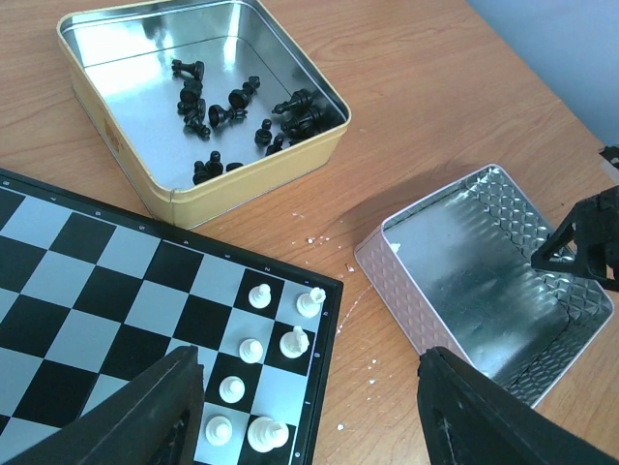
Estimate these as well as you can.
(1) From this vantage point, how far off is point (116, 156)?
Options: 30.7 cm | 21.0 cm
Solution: 30.7 cm
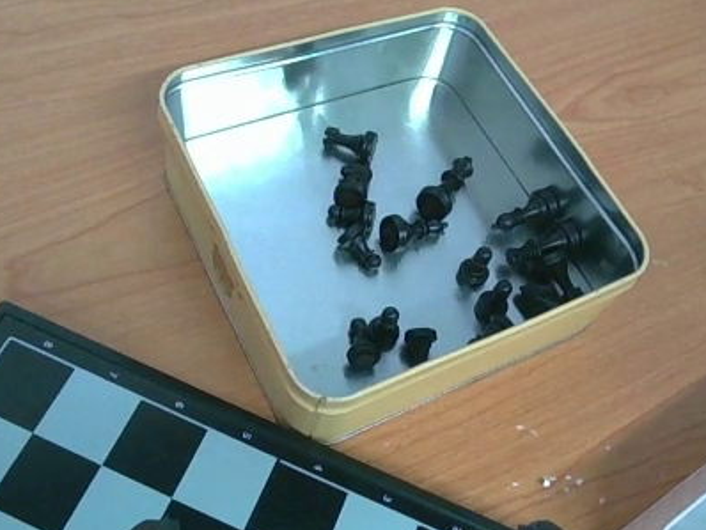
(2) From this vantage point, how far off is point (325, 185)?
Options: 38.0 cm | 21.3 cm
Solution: 38.0 cm
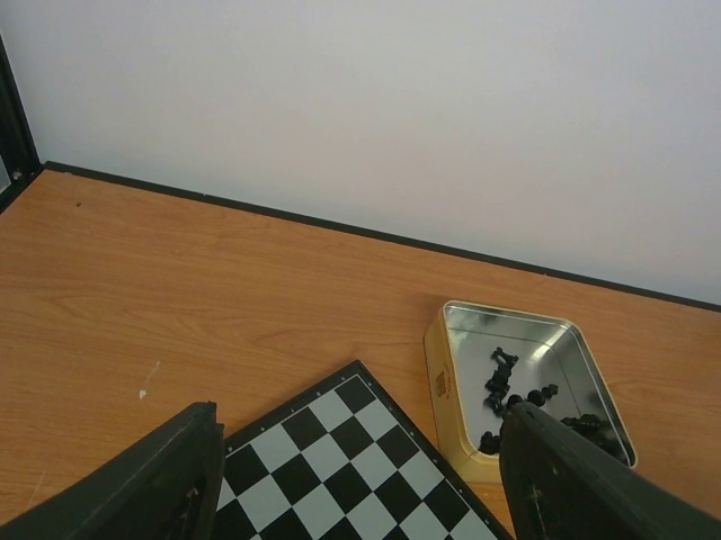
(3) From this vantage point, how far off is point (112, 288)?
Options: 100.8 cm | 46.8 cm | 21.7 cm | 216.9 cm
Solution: 46.8 cm
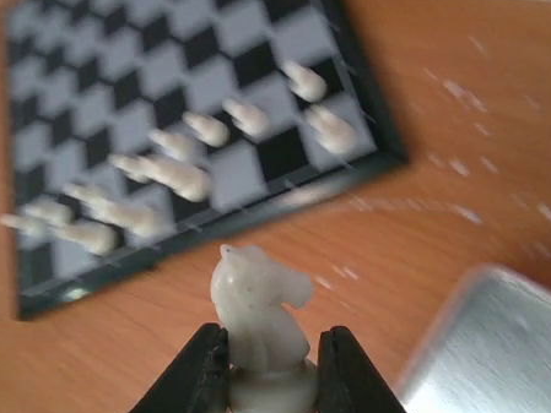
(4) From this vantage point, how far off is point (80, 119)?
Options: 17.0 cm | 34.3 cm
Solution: 34.3 cm
